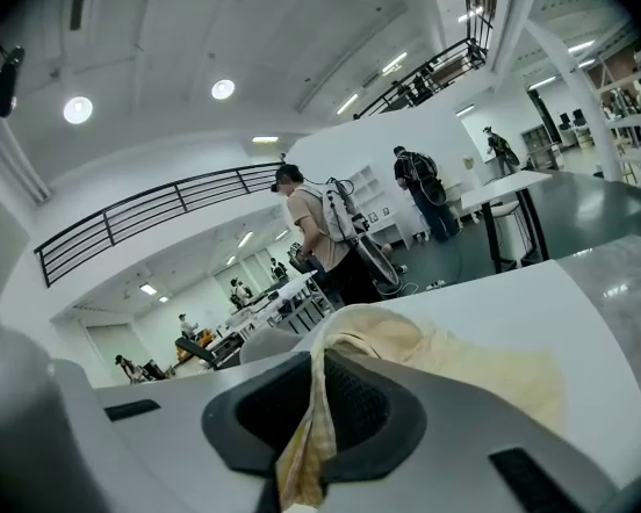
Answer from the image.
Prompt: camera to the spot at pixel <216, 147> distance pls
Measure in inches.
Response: Around 153.9 in.

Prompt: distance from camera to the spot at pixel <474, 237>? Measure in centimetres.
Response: Close to 208.2 cm.

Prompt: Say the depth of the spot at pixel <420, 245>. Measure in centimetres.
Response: Close to 305.3 cm.

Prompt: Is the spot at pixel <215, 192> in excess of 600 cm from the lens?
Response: No

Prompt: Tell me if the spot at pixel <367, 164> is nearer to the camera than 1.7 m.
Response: No

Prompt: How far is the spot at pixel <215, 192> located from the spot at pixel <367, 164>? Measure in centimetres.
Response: Around 343.4 cm, point to point.

